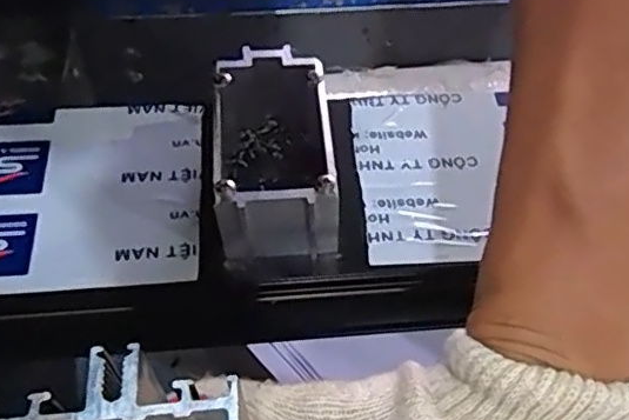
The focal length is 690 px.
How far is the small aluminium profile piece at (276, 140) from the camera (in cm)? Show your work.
Edge pixels: (276, 48), (276, 257)
Physical span: about 8.5 cm
Span in the image = 257 - 48 = 209 px
Depth = focal length * physical span / span in the image = 690 * 8.5 / 209 = 28.1 cm
